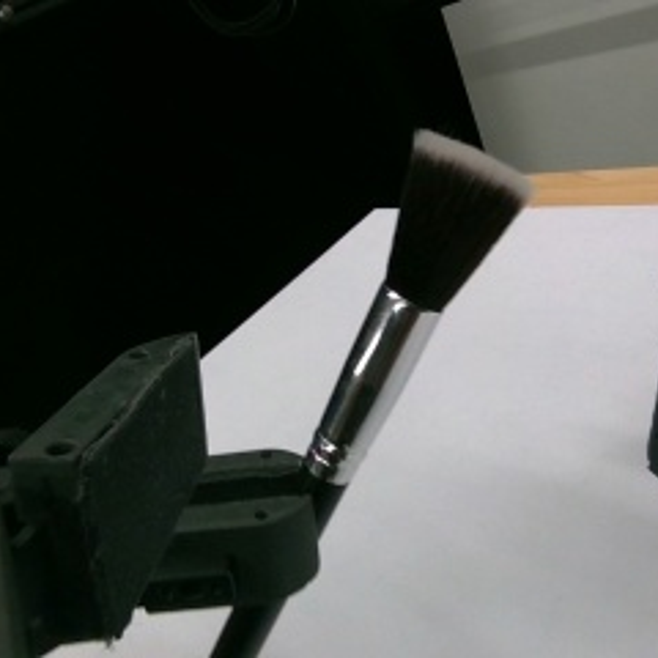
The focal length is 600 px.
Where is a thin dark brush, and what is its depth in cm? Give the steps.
Position in the image: (467, 193)
Edge pixels: (406, 298), (480, 151)
Apparent size = sqrt((480 - 406)**2 + (298 - 151)**2) = 165 px
Actual size ~ 3.0 cm
Depth = focal length * actual size / apparent size = 600 * 3.0 / 165 = 10.9 cm
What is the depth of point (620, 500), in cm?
25.6
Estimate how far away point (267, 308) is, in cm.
57.0
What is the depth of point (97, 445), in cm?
6.3
